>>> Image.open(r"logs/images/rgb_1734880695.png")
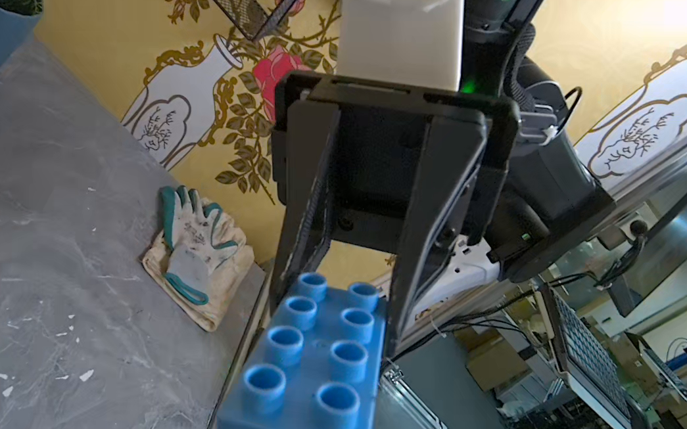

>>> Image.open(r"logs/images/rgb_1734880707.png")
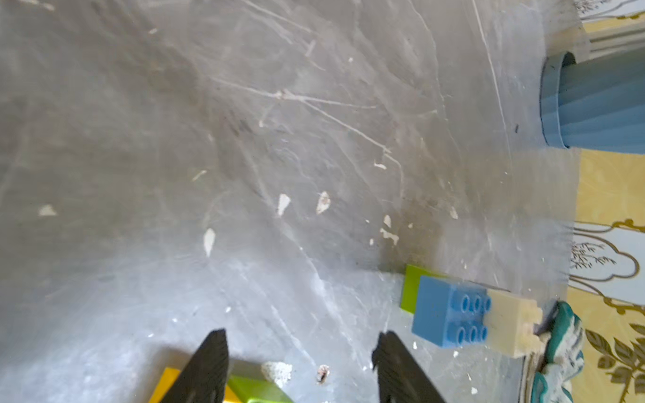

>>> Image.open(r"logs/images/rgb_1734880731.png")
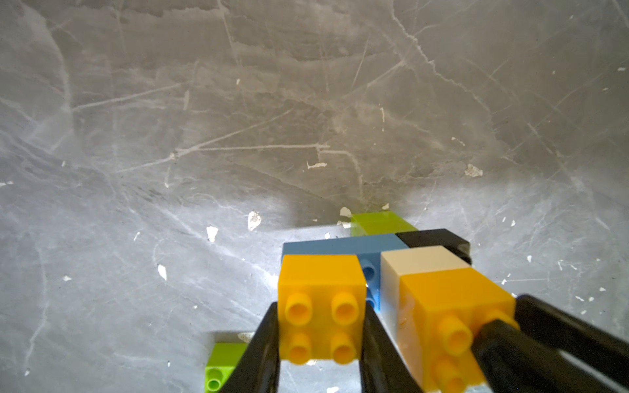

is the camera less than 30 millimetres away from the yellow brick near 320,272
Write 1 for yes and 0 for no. 0
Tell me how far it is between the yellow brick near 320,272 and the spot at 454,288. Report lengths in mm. 47
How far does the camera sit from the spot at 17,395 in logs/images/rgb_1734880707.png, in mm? 102
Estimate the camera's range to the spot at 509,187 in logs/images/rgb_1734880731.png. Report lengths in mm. 173
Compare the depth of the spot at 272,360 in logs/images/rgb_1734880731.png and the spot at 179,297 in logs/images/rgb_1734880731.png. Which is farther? spot at 179,297 in logs/images/rgb_1734880731.png
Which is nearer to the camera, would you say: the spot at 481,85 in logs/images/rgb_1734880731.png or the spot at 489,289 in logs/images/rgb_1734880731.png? spot at 489,289 in logs/images/rgb_1734880731.png
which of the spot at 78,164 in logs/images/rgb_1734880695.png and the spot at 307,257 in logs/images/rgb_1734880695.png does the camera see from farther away spot at 78,164 in logs/images/rgb_1734880695.png
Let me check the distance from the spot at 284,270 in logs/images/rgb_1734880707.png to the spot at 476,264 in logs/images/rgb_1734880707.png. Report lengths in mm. 250
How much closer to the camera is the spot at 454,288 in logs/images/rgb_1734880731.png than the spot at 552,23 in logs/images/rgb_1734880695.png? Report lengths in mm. 640
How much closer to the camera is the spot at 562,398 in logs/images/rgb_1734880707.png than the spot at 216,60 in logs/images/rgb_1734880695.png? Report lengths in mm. 184
